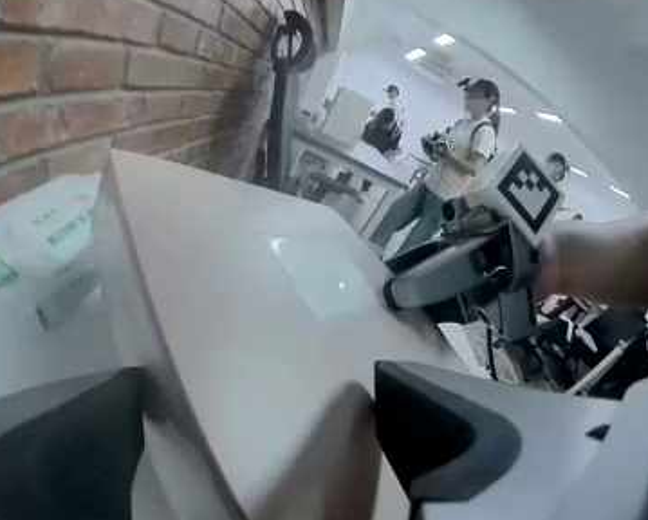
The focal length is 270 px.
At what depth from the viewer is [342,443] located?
0.076 m

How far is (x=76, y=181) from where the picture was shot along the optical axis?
19.7cm

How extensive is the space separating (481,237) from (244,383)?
0.697 ft

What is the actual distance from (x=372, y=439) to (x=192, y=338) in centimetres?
6.8

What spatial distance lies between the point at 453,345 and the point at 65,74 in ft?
1.876

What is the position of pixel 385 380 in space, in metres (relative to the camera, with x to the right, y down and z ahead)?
(0.020, 0.038, 0.085)

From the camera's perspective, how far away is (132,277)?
0.073m

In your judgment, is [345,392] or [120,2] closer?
[345,392]

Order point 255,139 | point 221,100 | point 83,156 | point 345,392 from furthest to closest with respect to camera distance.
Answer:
point 255,139 → point 221,100 → point 83,156 → point 345,392

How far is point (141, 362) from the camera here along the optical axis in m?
0.070

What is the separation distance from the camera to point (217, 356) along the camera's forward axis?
0.228 feet

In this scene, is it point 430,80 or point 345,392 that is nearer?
point 345,392

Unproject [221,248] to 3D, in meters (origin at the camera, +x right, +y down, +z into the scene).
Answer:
(-0.039, -0.004, 0.098)

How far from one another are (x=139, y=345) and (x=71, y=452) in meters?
0.038

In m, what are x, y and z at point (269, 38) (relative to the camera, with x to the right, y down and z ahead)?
(-0.136, -0.686, 0.681)

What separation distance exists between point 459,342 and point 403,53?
12.942 feet

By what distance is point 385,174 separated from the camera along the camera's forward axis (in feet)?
4.526

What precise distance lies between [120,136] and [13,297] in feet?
0.908

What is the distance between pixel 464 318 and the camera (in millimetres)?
269

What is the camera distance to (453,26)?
2016 millimetres

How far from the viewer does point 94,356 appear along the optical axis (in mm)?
144

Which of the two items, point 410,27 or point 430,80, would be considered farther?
point 430,80

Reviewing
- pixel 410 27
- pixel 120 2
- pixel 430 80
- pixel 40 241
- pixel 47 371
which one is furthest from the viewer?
pixel 430 80
